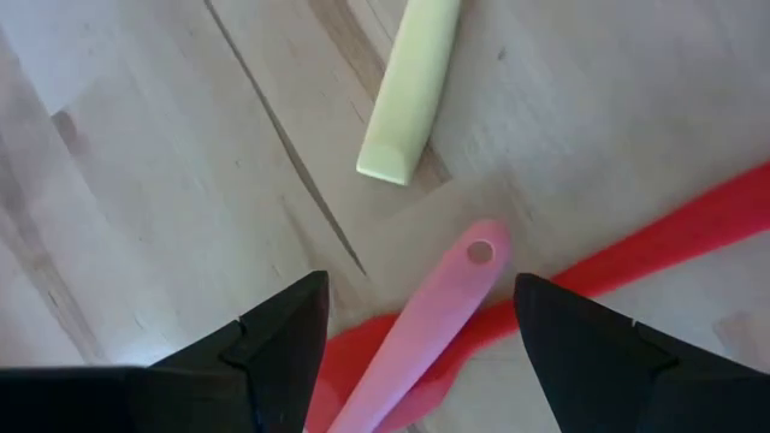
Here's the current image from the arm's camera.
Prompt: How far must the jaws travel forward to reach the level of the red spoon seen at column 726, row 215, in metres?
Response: 0.011 m

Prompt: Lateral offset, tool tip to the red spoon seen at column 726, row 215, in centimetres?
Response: right by 9.0 cm

